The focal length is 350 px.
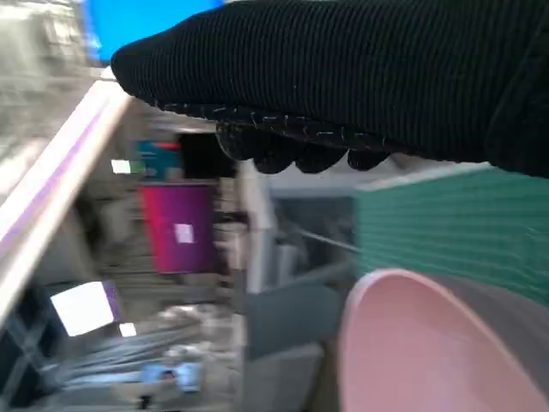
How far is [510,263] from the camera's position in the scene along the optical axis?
0.32m

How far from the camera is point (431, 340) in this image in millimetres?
208

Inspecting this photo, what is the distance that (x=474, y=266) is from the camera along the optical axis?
36.5 cm

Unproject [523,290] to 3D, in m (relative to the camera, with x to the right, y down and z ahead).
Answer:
(0.224, 0.077, 0.308)

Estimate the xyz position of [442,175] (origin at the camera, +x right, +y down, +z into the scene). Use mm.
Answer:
(206, -36, 420)

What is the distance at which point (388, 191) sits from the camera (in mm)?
551

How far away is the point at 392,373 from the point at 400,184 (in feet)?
1.12

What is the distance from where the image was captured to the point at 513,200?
1.048ft

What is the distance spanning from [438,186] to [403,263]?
134 mm

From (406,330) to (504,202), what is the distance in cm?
19.8

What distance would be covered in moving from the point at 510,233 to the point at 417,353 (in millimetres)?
184

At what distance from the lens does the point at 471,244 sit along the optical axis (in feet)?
1.22

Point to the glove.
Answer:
(343, 77)

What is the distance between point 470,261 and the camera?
372 millimetres

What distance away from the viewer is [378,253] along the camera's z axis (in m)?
0.59
